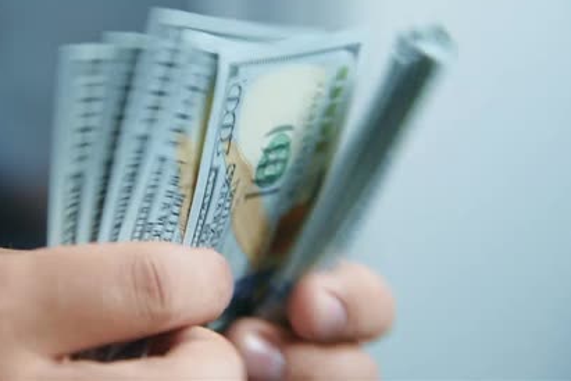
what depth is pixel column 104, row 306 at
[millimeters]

About 267 mm.

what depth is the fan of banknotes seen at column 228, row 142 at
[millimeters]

About 311 mm.

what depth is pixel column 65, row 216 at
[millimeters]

About 298 mm.

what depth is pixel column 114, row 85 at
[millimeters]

About 291 mm.

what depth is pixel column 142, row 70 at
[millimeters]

About 291 mm.

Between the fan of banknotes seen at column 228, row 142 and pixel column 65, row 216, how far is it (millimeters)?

About 50 mm.

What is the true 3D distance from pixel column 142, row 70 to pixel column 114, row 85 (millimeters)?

About 8 mm.

